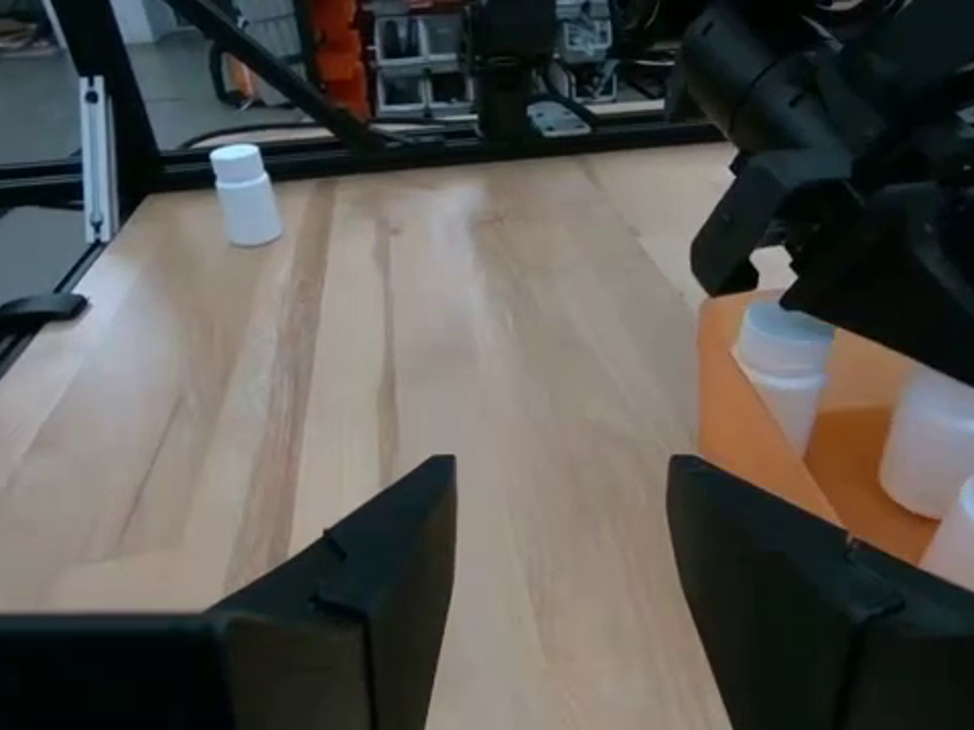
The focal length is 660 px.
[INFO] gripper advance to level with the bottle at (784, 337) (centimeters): 14.0
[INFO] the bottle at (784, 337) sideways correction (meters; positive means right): +0.098
